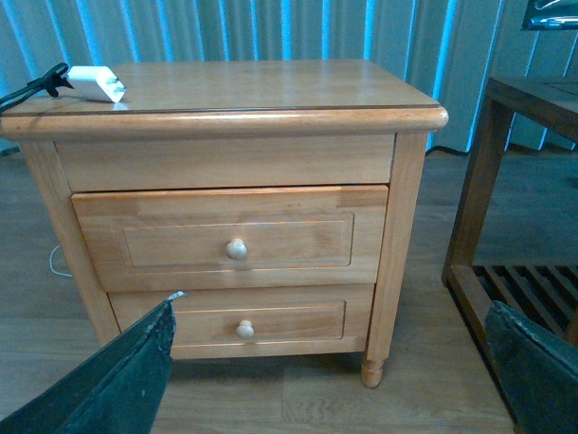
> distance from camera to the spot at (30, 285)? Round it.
roughly 94 cm
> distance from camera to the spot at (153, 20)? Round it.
roughly 139 cm
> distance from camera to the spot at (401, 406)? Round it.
roughly 62 cm
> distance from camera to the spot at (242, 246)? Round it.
roughly 47 cm
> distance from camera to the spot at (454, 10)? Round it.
roughly 144 cm
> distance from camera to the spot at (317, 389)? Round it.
roughly 66 cm
